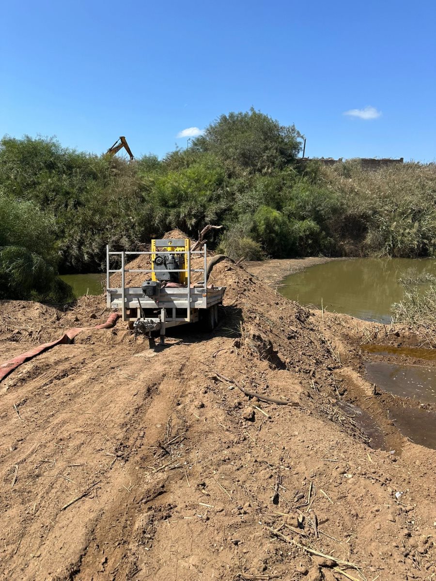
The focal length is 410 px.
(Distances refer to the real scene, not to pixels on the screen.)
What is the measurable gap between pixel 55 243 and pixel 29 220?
2.25 m

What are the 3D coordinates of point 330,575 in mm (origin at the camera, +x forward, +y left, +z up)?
(2910, -794, -2022)

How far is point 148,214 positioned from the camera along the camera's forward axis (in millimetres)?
24281

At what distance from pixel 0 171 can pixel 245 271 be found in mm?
19016

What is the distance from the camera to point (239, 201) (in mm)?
27297

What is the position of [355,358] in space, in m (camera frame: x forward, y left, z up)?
(9.88, -3.31, -1.64)

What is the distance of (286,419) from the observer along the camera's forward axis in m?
5.14

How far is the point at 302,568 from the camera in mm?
2932

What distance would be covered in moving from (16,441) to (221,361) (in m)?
3.28

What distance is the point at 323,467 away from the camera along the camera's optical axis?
13.6ft

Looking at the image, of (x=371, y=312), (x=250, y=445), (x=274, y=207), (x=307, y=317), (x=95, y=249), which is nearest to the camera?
(x=250, y=445)

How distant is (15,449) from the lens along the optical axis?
13.9ft

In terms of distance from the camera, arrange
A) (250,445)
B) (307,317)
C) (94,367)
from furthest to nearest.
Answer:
(307,317) → (94,367) → (250,445)

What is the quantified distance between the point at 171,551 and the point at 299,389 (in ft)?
11.9

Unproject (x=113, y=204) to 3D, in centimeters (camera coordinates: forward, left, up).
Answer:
(2419, 617, 509)

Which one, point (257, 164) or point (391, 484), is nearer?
point (391, 484)

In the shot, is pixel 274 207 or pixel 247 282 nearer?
pixel 247 282

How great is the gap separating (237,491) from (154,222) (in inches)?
859

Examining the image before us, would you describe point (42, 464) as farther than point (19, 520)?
Yes

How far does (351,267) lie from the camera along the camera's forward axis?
25.8m

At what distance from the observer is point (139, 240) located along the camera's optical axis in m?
23.8

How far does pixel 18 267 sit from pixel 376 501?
1048 centimetres

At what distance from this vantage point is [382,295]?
1741 cm
